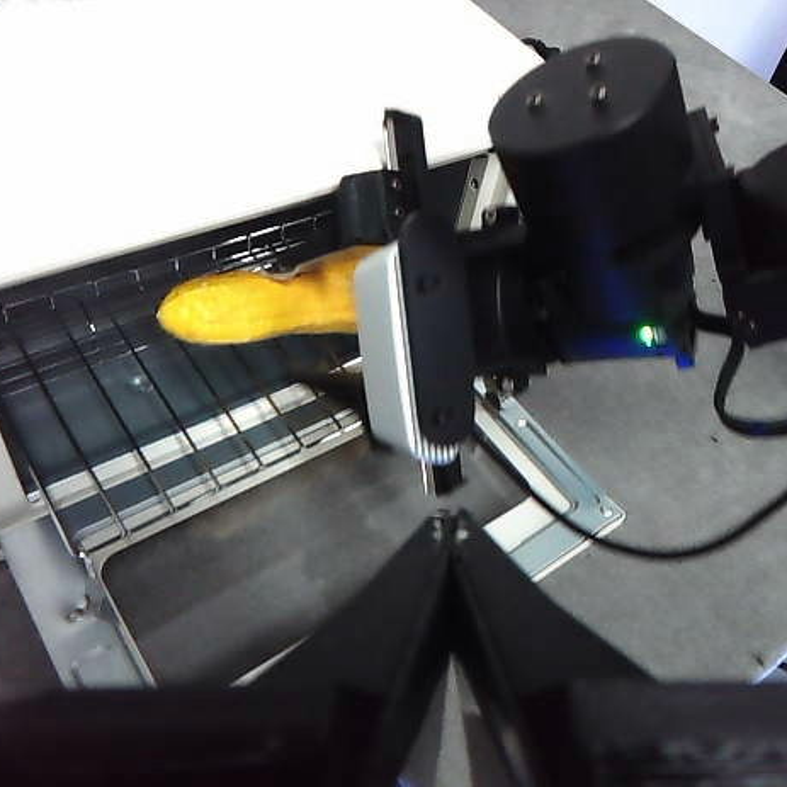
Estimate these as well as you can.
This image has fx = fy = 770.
right of the claw: the corn near (259,300)? Answer yes or no.

No

remaining fingertip advance to the corn near (259,300)? Tell me briefly.

The corn near (259,300) is 0.209 meters ahead.

